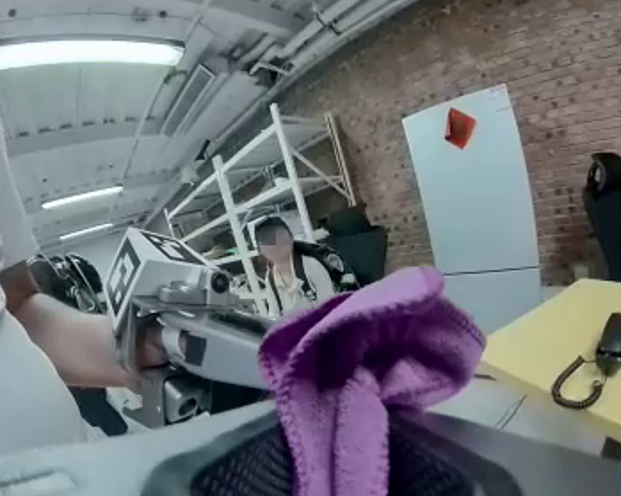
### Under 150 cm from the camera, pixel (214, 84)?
No

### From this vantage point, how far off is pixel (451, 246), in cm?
123.5 cm

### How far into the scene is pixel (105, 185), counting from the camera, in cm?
406.4 cm

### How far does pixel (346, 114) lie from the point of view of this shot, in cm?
213.1 cm

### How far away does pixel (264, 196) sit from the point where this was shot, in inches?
81.6 in

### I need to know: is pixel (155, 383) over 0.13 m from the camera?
Yes

